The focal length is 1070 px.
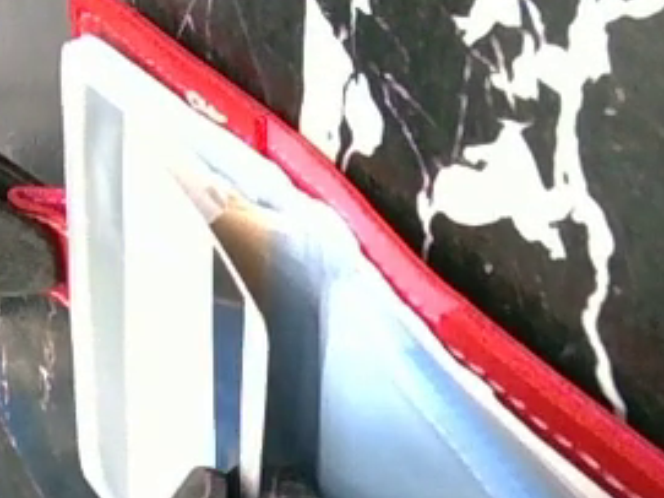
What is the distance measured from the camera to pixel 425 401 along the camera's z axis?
0.366 feet

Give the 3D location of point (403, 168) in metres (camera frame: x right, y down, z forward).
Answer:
(0.008, -0.009, 0.118)

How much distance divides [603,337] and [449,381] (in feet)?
0.06

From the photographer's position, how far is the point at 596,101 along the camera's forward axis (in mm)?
92

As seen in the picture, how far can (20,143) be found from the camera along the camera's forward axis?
24.0cm

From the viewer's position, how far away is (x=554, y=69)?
9.6 cm

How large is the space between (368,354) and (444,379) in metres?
0.01

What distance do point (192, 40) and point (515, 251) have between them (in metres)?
0.07

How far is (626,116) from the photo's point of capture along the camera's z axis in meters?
0.09

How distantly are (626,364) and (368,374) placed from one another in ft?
0.11

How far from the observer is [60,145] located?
0.715 ft

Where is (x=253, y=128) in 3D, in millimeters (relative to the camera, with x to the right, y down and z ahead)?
(-10, -15, 139)

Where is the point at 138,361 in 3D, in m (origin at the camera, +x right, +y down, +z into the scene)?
(-0.032, 0.019, 0.174)

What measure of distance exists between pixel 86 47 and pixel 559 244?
9.4 cm

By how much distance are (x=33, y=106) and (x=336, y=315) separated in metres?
0.13

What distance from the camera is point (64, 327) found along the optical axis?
245 mm

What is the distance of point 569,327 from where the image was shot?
0.10m

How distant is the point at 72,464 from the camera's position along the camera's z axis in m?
0.27
